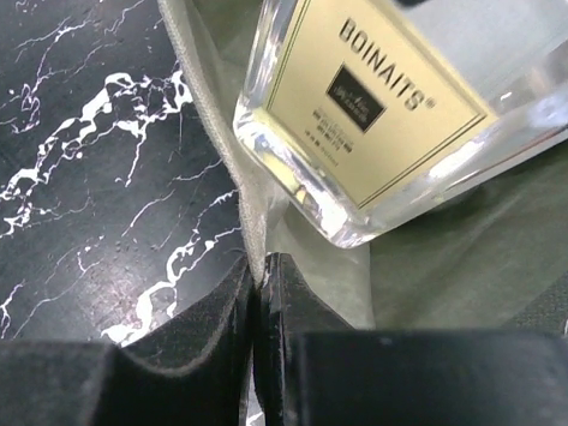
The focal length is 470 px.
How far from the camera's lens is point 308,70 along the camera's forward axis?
131mm

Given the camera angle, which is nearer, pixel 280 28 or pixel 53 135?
pixel 280 28

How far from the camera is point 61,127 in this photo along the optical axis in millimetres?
369

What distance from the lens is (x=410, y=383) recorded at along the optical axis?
0.104 feet

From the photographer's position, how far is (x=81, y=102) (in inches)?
14.63

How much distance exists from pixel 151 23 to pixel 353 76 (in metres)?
0.313

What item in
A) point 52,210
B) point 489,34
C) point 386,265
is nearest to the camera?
point 489,34

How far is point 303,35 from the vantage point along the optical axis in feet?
0.408

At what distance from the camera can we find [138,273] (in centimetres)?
36.9

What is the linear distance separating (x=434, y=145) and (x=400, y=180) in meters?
0.021

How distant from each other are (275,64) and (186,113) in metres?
0.254

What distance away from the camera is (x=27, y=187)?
0.363 m

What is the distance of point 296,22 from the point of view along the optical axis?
0.124 metres

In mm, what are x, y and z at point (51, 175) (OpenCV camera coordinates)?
(-181, -29, 366)

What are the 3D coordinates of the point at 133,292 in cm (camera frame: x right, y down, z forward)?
(-11.6, 6.1, 36.7)

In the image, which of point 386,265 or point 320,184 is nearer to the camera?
point 320,184

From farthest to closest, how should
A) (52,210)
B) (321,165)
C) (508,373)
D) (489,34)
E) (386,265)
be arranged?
(52,210) > (386,265) > (321,165) > (489,34) > (508,373)

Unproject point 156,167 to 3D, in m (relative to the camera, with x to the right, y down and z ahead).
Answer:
(-0.101, -0.036, 0.375)

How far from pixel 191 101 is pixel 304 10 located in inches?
10.91

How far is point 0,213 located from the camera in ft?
1.181

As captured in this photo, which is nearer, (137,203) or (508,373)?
(508,373)

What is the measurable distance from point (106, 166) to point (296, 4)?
0.948 ft
